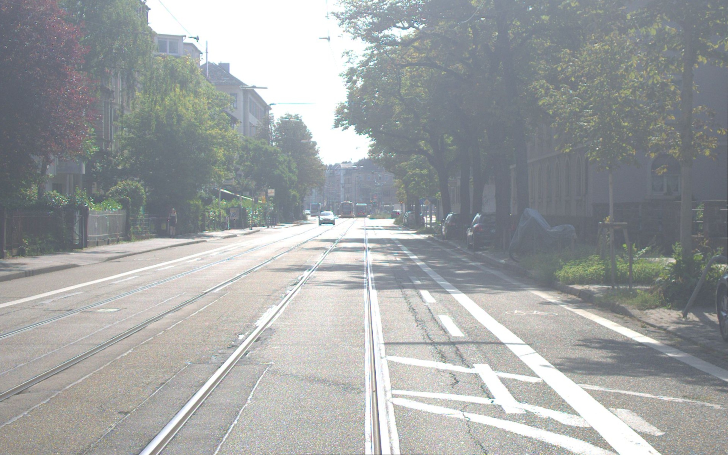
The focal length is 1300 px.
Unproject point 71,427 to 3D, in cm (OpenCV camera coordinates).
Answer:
(-206, 144, 921)

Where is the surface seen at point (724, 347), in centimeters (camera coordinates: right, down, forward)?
(426, 145, 1528)

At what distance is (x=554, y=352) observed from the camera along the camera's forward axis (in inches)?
567

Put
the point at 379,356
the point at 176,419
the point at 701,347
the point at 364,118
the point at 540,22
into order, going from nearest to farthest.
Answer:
1. the point at 176,419
2. the point at 379,356
3. the point at 701,347
4. the point at 540,22
5. the point at 364,118

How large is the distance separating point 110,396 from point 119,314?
8.70 meters

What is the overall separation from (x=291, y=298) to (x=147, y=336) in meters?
7.35

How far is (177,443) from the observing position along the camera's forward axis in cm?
879

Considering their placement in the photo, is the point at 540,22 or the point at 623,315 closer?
the point at 623,315

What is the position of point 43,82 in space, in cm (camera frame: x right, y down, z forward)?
(-900, -395, 3676)

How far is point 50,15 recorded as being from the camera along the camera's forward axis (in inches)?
1495

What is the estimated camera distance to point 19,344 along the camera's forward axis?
1500 centimetres

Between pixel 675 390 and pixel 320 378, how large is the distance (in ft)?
10.4

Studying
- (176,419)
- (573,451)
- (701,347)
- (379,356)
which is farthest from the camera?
(701,347)

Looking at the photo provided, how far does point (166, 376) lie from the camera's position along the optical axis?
12070 millimetres

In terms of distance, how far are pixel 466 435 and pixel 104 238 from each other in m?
44.9

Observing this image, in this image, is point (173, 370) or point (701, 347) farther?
point (701, 347)

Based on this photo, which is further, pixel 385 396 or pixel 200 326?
pixel 200 326

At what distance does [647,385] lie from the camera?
1168 centimetres

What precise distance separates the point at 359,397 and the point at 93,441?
276 centimetres

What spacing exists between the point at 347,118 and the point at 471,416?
68588 millimetres

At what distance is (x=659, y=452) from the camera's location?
8.34m

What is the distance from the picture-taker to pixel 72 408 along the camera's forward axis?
33.0 feet

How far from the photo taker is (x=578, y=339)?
15.9 meters
